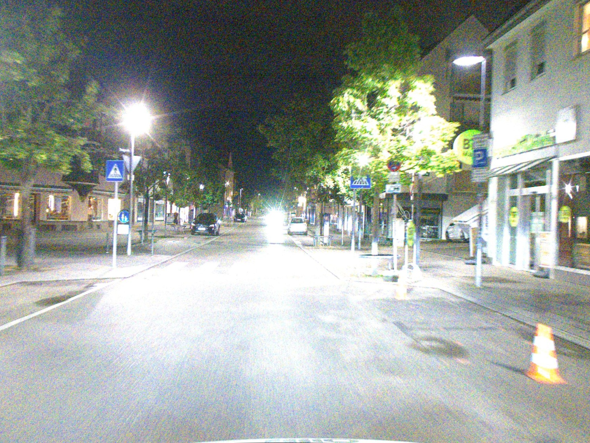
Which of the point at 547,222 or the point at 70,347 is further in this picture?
the point at 547,222

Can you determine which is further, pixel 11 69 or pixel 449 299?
pixel 11 69

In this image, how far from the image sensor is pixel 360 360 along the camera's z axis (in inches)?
269

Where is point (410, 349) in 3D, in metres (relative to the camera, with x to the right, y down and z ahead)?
(1.40, 1.48, 7.30)

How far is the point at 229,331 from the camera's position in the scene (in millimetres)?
8276

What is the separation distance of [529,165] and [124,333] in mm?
13069

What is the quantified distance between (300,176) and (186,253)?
8.75 meters

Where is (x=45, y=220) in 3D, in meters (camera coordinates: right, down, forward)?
(-18.24, -0.08, 43.04)

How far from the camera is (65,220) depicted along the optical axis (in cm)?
4460

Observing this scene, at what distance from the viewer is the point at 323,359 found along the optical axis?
6.72m

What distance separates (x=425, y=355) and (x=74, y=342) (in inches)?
170

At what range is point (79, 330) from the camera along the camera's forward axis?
8.15 metres

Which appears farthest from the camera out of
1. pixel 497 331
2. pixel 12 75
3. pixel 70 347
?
pixel 12 75

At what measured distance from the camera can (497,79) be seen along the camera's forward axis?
1970cm

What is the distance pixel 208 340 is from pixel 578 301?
24.4ft

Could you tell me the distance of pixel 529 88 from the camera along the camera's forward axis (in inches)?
682

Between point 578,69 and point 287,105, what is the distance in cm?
1983

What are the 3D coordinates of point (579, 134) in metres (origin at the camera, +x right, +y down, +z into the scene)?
(6.81, -1.97, 14.44)

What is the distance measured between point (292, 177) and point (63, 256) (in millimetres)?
17592

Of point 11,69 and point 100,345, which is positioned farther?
point 11,69

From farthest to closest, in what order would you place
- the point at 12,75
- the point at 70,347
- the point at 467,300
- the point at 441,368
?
1. the point at 12,75
2. the point at 467,300
3. the point at 70,347
4. the point at 441,368

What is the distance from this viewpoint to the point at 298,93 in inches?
1370

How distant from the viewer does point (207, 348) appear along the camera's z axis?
7.25 metres
